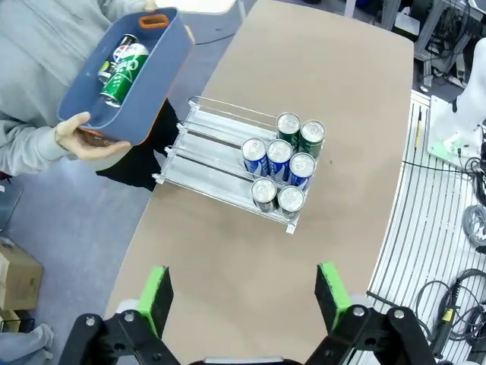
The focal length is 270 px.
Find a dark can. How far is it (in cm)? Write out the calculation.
Pixel: (263, 188)
Endpoints: (251, 195), (276, 195)
Span in the image = 276 − 251 = 25 px
True span ≈ 4.8 cm
Distance from the camera = focal length × true span / span in the image = 270 × 4.8 / 25 = 51.8 cm
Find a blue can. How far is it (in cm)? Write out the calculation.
Pixel: (254, 148)
Endpoints: (244, 159), (266, 156)
Span in the image = √((266 − 244)² + (159 − 156)²) = 22 px
True span ≈ 4.6 cm
Distance from the camera = focal length × true span / span in the image = 270 × 4.6 / 22 = 56.5 cm
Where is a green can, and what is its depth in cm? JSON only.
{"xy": [115, 90], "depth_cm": 45.9}
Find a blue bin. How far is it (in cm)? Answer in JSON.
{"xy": [129, 123], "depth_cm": 42.0}
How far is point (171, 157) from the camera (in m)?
0.716
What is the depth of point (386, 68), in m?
0.723
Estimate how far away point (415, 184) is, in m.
0.748
